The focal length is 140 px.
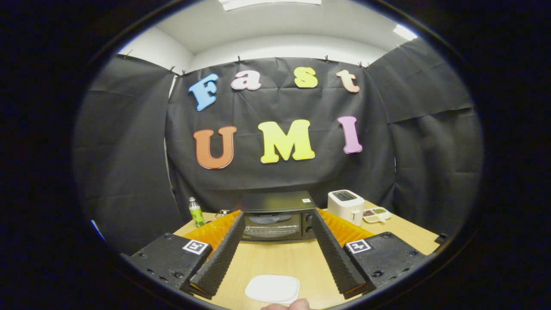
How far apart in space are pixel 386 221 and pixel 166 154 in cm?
146.6

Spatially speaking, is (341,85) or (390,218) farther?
(341,85)

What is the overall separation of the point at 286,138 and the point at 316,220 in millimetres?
800

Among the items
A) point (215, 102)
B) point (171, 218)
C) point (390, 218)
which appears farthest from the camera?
point (215, 102)

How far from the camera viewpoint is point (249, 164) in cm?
85.1

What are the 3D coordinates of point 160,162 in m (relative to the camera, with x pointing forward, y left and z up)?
(0.688, 0.784, -0.014)

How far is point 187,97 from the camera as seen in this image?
2.777 ft

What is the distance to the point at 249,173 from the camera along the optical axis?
843 millimetres

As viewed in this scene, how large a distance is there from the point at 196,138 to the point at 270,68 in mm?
857

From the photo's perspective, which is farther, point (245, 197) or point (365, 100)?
point (365, 100)

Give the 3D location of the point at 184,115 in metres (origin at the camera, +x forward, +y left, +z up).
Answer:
(0.831, 0.706, 0.392)

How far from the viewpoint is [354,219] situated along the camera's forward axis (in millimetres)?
484

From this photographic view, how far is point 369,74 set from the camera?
91.7cm

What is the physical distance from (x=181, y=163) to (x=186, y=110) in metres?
0.469

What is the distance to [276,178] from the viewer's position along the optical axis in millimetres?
851

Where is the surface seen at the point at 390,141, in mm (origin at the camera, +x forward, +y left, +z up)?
(915, -952, 185)

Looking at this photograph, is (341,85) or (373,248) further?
(341,85)

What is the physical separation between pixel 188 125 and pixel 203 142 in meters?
0.214

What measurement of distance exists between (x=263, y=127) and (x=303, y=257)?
840 millimetres

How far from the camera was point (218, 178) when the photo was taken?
32.48 inches

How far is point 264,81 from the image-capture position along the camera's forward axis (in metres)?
0.913

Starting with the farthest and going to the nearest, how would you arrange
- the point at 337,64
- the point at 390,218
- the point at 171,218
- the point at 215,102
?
1. the point at 337,64
2. the point at 215,102
3. the point at 171,218
4. the point at 390,218

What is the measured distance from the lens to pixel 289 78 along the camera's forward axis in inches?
36.41
